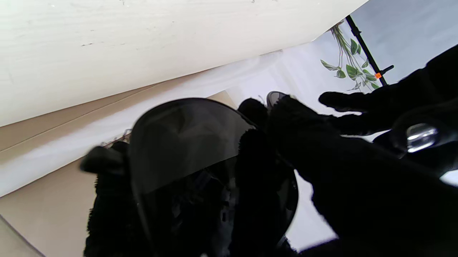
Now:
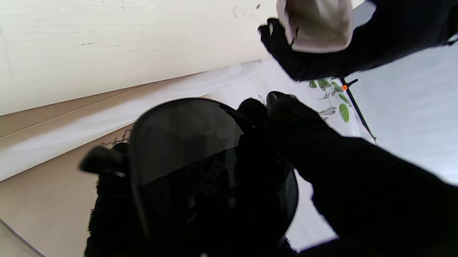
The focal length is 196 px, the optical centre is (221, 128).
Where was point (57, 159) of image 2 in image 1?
[70, 166]
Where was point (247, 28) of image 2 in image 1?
[267, 14]
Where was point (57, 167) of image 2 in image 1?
[70, 174]
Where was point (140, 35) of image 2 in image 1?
[145, 30]
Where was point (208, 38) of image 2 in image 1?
[222, 29]
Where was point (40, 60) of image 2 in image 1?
[39, 65]
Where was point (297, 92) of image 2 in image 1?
[322, 84]
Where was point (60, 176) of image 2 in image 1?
[73, 184]
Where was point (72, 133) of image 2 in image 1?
[84, 139]
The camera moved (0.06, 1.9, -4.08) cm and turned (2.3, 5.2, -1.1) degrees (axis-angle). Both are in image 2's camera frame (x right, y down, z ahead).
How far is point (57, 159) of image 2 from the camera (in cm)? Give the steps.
Match in image 1: (70, 166)
Lens distortion: small
Without the rotation = (70, 166) rotated by (-2.3, -5.2, 1.1) degrees = (37, 174)
Disparity in x = 37 − 57 = -20 px
Pixels from centre = 37 − 221 = -184 px
Depth = (focal length × move right − pixels from centre × move ahead) ÷ disparity = (196 × 0.06 − (-184) × (-4.08)) ÷ (-20) = (11.76 − 750.72) ÷ (-20) = -738.96 ÷ (-20) = 36.9 cm
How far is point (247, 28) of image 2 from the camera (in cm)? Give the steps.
Match in image 1: (267, 14)
Lens distortion: small
Without the rotation = (267, 14) rotated by (-2.3, -5.2, 1.1) degrees = (250, 27)
Disparity in x = 250 − 247 = 3 px, too small to triangulate
Depth by eye ≈ 45.6 cm
